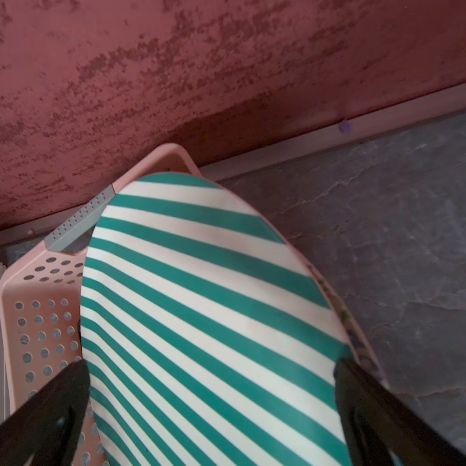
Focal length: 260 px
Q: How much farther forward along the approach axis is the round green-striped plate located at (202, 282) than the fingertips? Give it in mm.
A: About 58 mm
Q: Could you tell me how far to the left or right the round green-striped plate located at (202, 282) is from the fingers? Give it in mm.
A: Left 3 mm
